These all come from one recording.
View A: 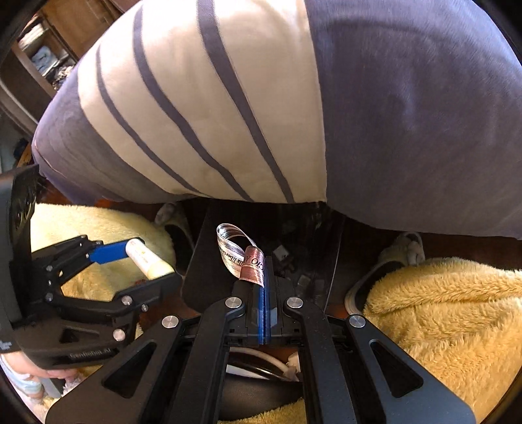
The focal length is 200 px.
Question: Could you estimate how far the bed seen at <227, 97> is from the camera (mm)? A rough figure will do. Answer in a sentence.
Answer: The bed seen at <227, 97> appears at a camera distance of 100 mm.

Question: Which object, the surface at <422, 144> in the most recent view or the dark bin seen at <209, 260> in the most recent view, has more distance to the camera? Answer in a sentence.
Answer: Of the surface at <422, 144> in the most recent view and the dark bin seen at <209, 260> in the most recent view, the more remote from the camera is the dark bin seen at <209, 260> in the most recent view.

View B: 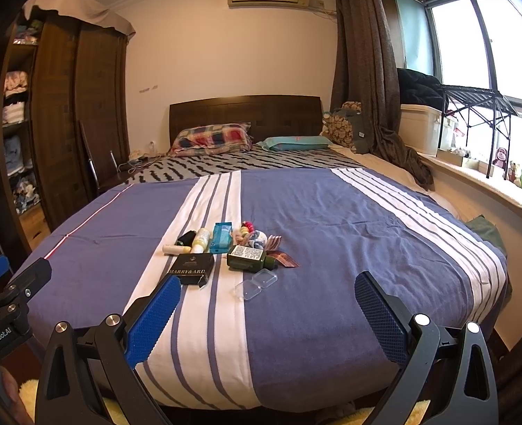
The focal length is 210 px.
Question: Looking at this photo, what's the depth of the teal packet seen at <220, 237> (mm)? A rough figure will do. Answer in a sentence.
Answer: The teal packet seen at <220, 237> has a depth from the camera of 445 mm.

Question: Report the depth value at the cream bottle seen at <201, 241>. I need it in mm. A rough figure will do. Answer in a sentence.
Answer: In this image, the depth of the cream bottle seen at <201, 241> is roughly 430 mm.

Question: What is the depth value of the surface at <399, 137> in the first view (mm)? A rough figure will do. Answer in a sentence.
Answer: From where the picture was taken, the surface at <399, 137> in the first view is about 87 mm away.

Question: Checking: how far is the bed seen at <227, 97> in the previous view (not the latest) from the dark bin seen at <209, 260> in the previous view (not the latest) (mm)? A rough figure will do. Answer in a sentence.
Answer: The segment joining the bed seen at <227, 97> in the previous view (not the latest) and the dark bin seen at <209, 260> in the previous view (not the latest) has a length of 246 mm.

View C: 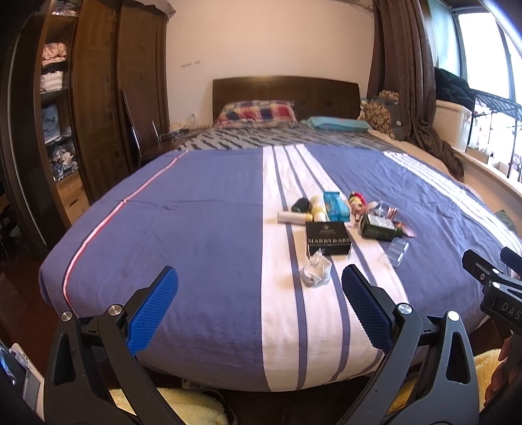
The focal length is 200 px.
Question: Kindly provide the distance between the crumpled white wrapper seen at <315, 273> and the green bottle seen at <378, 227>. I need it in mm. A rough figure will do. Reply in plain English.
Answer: Straight-line distance, the crumpled white wrapper seen at <315, 273> to the green bottle seen at <378, 227>: 146 mm.

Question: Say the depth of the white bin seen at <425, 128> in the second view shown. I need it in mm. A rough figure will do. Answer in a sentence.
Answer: Seen from the camera, the white bin seen at <425, 128> in the second view shown lies at a depth of 958 mm.

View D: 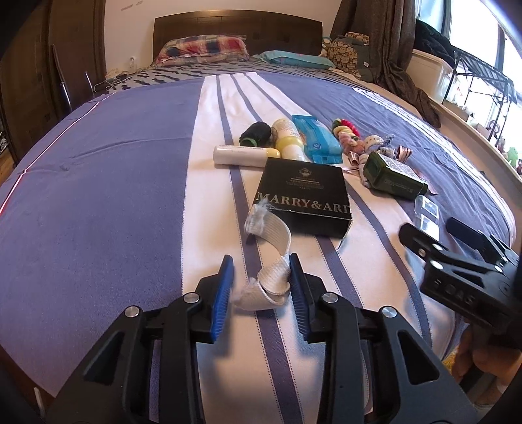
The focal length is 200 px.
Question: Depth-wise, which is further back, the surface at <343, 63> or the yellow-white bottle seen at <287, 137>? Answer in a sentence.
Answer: Of the two, the surface at <343, 63> and the yellow-white bottle seen at <287, 137>, the farther is the surface at <343, 63>.

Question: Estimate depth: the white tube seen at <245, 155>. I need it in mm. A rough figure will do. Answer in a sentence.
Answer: The camera is separated from the white tube seen at <245, 155> by 191 mm.

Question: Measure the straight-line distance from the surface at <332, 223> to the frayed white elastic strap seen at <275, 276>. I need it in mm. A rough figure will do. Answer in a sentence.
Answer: Measured point to point, the surface at <332, 223> and the frayed white elastic strap seen at <275, 276> are 57 mm apart.

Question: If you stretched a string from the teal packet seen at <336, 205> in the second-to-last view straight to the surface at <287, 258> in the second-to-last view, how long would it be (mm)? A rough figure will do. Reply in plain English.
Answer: Straight-line distance, the teal packet seen at <336, 205> in the second-to-last view to the surface at <287, 258> in the second-to-last view: 170 mm.

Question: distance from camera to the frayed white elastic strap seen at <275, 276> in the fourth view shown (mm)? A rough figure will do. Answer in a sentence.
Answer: The image puts the frayed white elastic strap seen at <275, 276> in the fourth view shown at a depth of 102 mm.

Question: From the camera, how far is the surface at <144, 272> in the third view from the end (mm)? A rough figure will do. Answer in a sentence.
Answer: Measured from the camera, the surface at <144, 272> in the third view from the end is 365 mm away.

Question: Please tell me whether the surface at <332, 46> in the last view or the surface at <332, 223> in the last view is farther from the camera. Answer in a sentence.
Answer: Of the surface at <332, 46> in the last view and the surface at <332, 223> in the last view, the one farther from the camera is the surface at <332, 46> in the last view.

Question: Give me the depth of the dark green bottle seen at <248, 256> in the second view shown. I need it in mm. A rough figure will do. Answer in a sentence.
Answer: Seen from the camera, the dark green bottle seen at <248, 256> in the second view shown lies at a depth of 357 mm.

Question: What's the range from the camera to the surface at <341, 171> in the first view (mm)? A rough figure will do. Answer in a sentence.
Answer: Along the camera's viewing axis, the surface at <341, 171> in the first view is 146 mm out.

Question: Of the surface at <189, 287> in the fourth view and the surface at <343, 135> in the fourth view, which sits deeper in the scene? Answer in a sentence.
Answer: Measured from the camera, the farther of the surface at <189, 287> in the fourth view and the surface at <343, 135> in the fourth view is the surface at <343, 135> in the fourth view.

